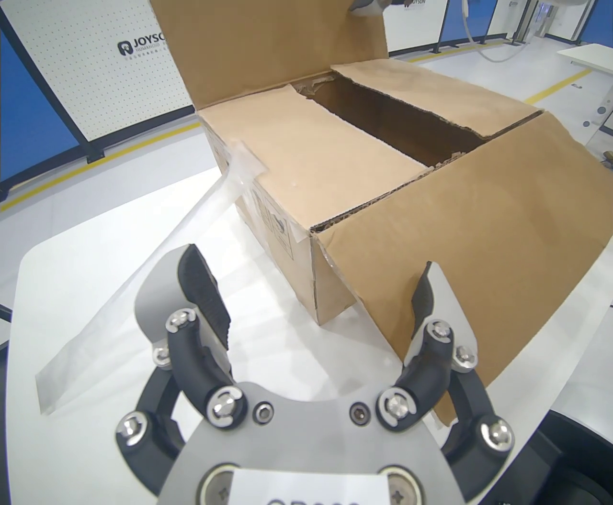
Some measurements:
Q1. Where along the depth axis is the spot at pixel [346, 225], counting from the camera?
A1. I'd estimate 142 mm.

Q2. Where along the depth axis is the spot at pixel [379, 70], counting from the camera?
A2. I'd estimate 299 mm.

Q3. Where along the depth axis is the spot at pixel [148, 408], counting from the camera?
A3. I'd estimate 68 mm.

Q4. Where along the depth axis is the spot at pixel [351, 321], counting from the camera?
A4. I'd estimate 266 mm.

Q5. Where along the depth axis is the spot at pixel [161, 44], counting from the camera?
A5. I'd estimate 1542 mm.

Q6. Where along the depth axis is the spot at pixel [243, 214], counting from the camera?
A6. I'd estimate 326 mm.

